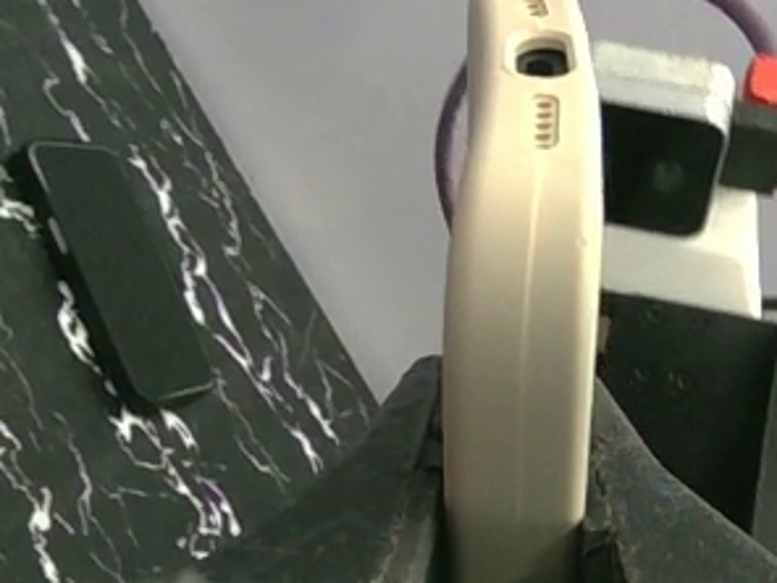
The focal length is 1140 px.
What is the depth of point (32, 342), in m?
0.522
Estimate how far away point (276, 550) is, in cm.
8.6
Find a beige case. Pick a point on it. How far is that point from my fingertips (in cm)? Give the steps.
Where the fingertips would meet: pixel (510, 388), depth: about 14.9 cm
Beige case: pixel (528, 195), depth: about 9.7 cm
Forward = object depth - fingertip depth = 9.7 - 14.9 = -5.2 cm
Right of the fingertips: about 0.2 cm
Down from the fingertips: about -2.3 cm
Distance = sqrt(forward^2 + right^2 + down^2) = sqrt((-5.2)^2 + 0.2^2 + (-2.3)^2) = 5.7 cm
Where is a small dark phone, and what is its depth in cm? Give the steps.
Position in the image: (80, 187)
Opposite edges: (63, 143), (179, 405)
Apparent span = sqrt((179 - 63)^2 + (405 - 143)^2) = 287 px
Physical span: about 15.2 cm
Depth = focal length * physical span / apparent span = 1140 * 15.2 / 287 = 60.4 cm
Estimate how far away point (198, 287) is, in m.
0.670
